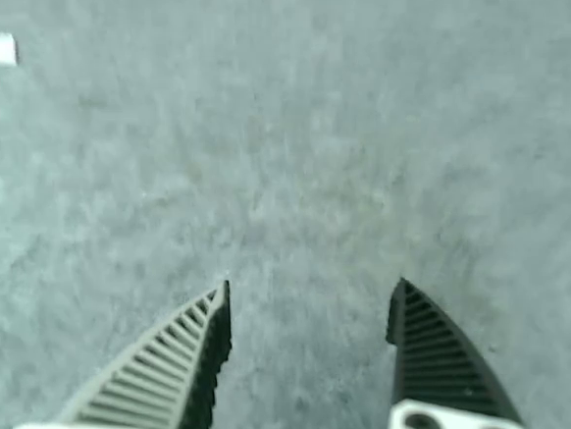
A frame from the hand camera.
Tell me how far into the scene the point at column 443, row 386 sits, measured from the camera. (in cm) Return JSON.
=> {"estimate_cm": 8.6}
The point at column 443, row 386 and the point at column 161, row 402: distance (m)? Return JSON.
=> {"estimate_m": 0.053}
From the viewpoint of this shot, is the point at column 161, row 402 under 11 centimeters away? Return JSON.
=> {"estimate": true}
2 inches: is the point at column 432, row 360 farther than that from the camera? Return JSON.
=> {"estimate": true}
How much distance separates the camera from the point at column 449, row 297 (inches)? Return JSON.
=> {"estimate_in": 6.6}
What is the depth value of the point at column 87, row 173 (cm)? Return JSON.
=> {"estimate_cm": 17.7}
